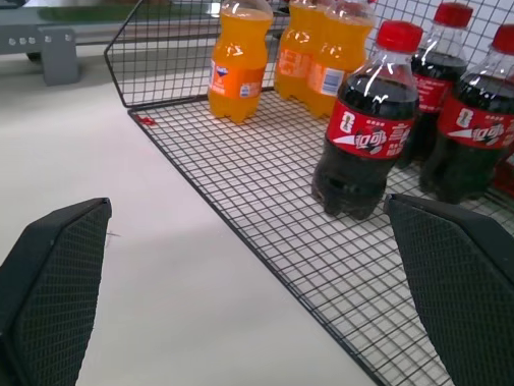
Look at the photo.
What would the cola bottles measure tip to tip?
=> 15.8 cm
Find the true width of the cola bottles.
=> 6.7 cm
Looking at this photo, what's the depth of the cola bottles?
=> 32.4 cm
